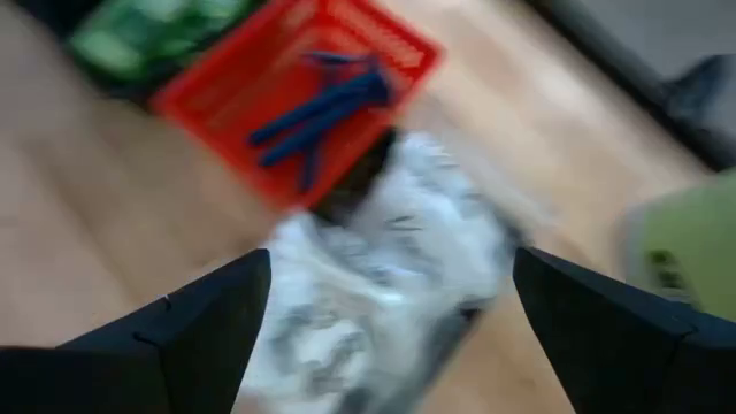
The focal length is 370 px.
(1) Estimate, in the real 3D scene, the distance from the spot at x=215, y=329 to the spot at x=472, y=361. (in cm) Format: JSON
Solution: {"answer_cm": 21.1}
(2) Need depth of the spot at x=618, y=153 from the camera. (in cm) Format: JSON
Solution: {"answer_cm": 30.5}
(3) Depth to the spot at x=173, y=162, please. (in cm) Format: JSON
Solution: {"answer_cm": 27.0}
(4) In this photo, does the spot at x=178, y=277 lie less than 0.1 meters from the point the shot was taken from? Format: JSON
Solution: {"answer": false}
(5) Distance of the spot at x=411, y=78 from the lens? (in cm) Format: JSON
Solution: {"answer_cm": 28.3}
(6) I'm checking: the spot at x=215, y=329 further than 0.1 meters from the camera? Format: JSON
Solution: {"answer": false}
